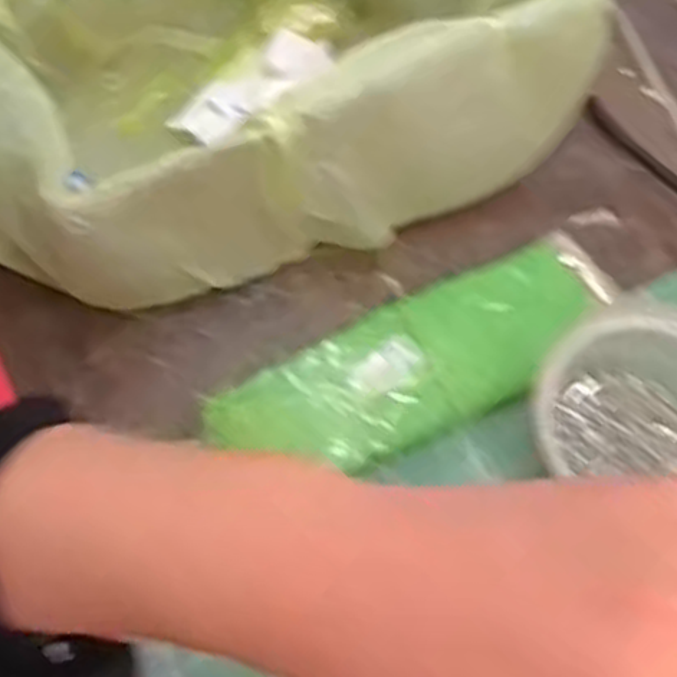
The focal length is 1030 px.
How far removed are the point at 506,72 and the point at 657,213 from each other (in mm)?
133

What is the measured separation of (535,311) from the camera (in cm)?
48.3

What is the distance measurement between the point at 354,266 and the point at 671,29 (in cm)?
22.6

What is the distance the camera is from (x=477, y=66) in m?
0.432

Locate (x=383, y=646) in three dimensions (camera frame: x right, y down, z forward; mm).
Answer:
(10, 73, 261)

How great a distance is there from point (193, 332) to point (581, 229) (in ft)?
0.649

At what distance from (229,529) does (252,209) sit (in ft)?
0.628

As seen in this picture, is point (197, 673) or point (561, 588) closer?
point (561, 588)

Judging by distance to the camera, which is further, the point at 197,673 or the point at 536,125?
the point at 536,125

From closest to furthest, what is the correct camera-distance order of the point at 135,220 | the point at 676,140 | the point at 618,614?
the point at 618,614 → the point at 135,220 → the point at 676,140

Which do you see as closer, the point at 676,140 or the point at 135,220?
the point at 135,220

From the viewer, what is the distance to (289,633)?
0.887ft

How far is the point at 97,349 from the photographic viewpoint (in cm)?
47.5

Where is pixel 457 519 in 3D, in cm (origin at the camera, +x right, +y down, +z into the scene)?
(2.9, 4.5, 27.3)

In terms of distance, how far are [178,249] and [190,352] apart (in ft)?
0.194

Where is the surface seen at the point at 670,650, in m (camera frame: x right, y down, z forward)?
(0.070, 0.066, 0.243)

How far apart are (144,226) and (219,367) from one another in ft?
0.283

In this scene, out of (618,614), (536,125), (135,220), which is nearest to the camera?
(618,614)

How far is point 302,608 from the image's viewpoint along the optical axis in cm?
26.9

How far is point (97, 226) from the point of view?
16.23 inches

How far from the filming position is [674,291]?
0.516 m

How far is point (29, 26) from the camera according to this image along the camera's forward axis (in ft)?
1.442

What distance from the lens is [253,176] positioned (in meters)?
0.423
